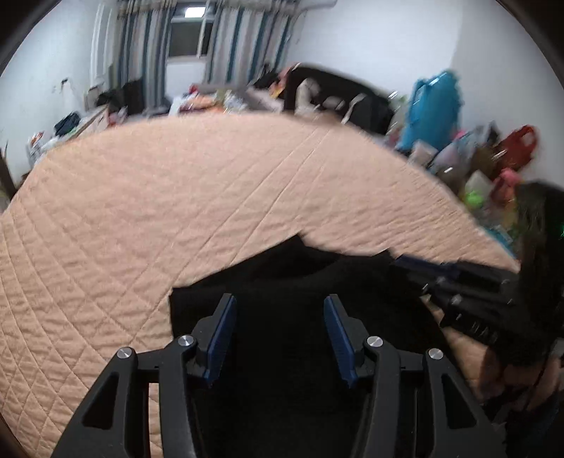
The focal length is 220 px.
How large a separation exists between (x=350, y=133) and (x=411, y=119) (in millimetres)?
240

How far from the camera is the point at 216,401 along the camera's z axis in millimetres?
104

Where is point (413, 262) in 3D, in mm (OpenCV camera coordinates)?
(109, 16, 150)

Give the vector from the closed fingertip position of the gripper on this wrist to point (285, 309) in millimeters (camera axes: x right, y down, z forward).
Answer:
(5, 9, 8)

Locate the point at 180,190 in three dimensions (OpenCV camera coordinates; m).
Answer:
(-0.118, -0.063, 0.238)

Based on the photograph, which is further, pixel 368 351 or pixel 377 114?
pixel 377 114

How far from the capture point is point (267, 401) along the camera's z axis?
11.0 cm

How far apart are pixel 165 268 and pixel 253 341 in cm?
9.8

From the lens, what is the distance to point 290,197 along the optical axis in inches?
10.44

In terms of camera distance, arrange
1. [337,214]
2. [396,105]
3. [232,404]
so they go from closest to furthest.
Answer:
[232,404], [337,214], [396,105]

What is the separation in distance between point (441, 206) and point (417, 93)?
40.6 centimetres

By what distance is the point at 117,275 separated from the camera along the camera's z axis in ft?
0.49

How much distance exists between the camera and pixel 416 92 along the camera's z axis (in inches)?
17.41

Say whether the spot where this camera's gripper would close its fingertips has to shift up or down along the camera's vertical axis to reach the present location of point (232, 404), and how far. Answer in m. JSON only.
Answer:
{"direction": "down", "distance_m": 0.066}

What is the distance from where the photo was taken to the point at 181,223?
0.20m

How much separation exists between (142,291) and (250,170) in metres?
0.21

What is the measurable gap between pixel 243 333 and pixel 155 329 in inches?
2.64

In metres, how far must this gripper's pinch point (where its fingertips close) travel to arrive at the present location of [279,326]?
0.02

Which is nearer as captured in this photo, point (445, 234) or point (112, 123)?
point (445, 234)

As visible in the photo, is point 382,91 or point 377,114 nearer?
point 377,114

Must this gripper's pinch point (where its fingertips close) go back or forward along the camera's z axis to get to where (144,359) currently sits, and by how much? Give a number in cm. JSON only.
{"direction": "back", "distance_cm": 6.7}

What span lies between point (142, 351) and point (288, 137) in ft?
1.42

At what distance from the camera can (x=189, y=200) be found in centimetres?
22.8

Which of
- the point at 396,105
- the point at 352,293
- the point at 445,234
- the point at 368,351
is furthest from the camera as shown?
the point at 396,105

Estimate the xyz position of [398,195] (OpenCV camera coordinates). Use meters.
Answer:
(0.218, -0.087, 0.344)

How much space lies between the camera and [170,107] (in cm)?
147.7

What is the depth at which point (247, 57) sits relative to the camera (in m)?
2.82
